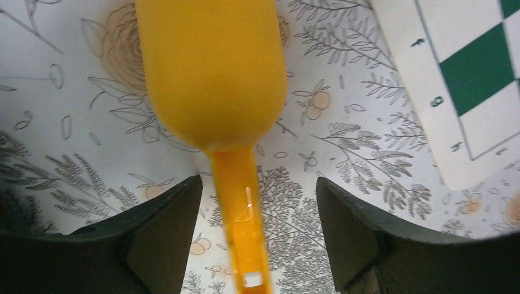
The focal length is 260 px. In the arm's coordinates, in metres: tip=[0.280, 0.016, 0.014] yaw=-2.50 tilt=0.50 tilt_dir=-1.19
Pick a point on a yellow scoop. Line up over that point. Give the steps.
Yellow scoop: at (215, 71)
Where the gripper would land: (255, 177)
Error right in the picture ≈ -0.019 m
Error up in the picture ≈ 0.064 m
Picture right, in the arm's axes = (cos(yaw), sin(yaw)) = (cos(-2.50), sin(-2.50)) = (-0.801, -0.598)
Picture up, in the arm's axes = (-sin(yaw), cos(yaw)) = (0.598, -0.801)
Move = error right * picture right + error up * picture up = -0.019 * (-0.801, -0.598) + 0.064 * (0.598, -0.801) = (0.053, -0.040) m
Target = tip + move = (0.280, 0.016) + (0.053, -0.040) = (0.333, -0.024) m
Distance to move = sqrt(0.053^2 + (-0.040)^2) = 0.066 m
Lined up before moving (within 0.02 m)? 0.066 >= 0.02, so no
